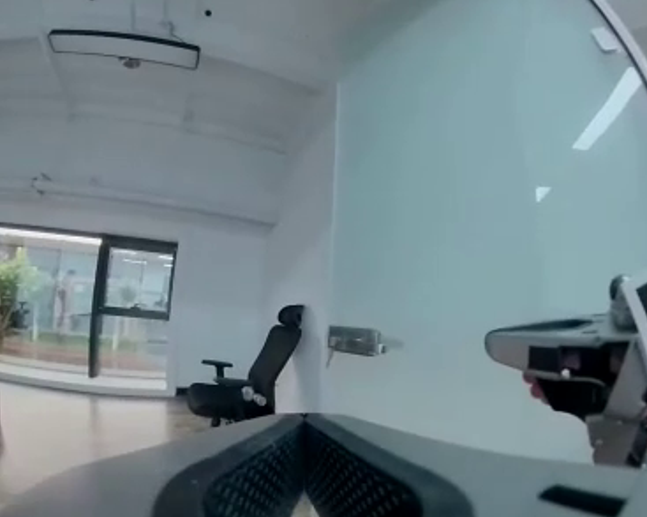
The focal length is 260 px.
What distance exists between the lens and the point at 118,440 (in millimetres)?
1406

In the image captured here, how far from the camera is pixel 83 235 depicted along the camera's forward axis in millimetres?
2419

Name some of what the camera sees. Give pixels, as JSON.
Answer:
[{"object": "handle", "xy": [355, 344]}]

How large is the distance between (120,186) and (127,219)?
400mm

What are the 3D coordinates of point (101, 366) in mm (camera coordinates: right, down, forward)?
(-2665, 1269, 2416)

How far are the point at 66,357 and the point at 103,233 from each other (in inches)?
63.00

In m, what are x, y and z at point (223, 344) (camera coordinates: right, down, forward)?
(-1.164, 1.004, 2.850)

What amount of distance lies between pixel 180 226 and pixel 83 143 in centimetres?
157.9

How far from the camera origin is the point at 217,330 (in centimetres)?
284.5

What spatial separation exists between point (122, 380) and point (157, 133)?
3.00m

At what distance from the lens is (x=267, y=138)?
3197 millimetres

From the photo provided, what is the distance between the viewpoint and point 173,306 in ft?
8.79

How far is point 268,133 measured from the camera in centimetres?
317.5

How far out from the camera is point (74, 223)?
2356 millimetres

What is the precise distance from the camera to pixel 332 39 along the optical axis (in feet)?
6.55
